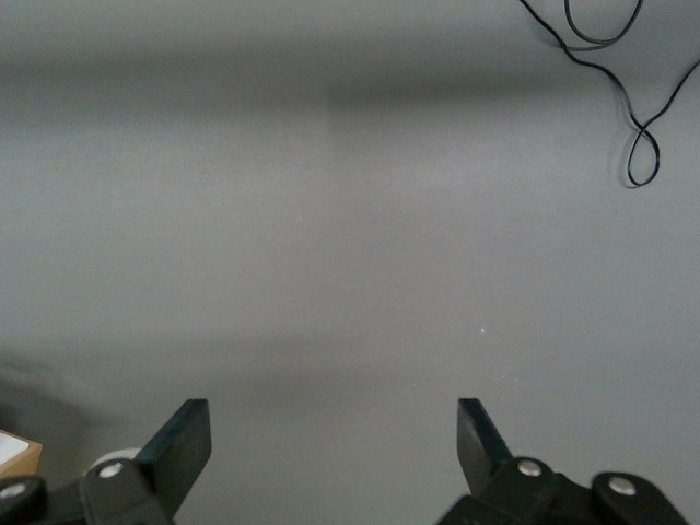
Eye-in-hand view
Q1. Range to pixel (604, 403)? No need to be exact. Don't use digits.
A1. fifty-nine centimetres

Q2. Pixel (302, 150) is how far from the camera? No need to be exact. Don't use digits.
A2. fifty-seven centimetres

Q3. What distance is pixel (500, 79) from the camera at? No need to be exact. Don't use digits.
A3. fifty-five centimetres

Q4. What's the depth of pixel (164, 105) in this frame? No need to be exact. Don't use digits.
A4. fifty-eight centimetres

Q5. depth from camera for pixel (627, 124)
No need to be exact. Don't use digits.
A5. fifty-four centimetres

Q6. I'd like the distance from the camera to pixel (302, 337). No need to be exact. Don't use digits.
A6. sixty-one centimetres

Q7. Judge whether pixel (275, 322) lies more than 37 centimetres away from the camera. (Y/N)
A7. Y

